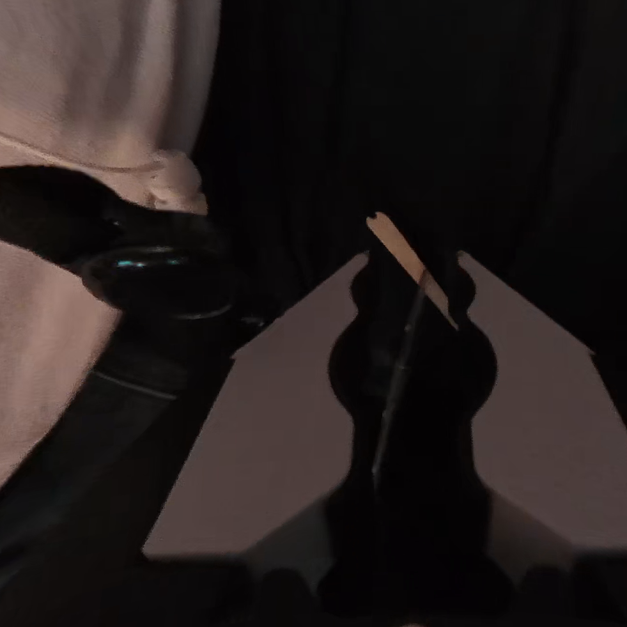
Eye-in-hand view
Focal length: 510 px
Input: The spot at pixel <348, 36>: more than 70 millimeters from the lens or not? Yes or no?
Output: Yes
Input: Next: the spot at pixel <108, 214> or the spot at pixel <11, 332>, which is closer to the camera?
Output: It looks like the spot at pixel <108, 214> is nearer.
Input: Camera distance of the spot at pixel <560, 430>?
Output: 74 millimeters.
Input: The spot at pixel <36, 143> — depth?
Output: Roughly 114 millimeters from the viewpoint.
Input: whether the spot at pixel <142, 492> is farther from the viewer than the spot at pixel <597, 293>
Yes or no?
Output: No
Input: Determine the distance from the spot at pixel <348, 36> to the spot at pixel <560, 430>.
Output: The distance is about 128 millimeters.
